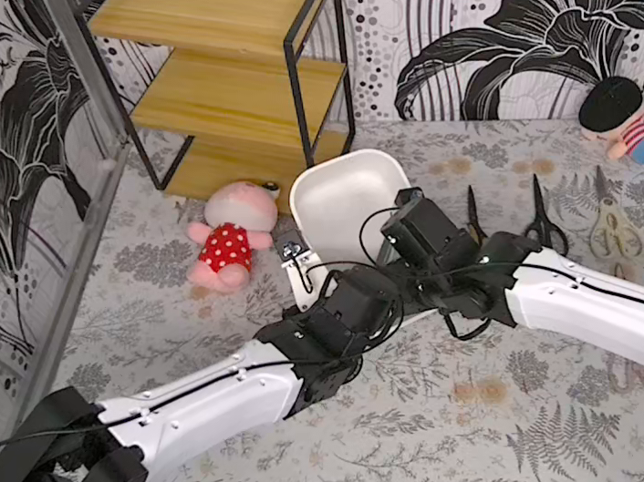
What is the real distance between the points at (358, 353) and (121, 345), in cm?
45.4
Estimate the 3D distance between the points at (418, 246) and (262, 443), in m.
0.388
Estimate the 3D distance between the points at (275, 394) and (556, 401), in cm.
46.7
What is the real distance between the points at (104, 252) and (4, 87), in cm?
29.2
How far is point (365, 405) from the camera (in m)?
0.902
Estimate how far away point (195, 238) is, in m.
1.015
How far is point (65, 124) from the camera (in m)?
1.105
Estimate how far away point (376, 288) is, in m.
0.667
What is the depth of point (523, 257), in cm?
62.4
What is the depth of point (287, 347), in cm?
62.2
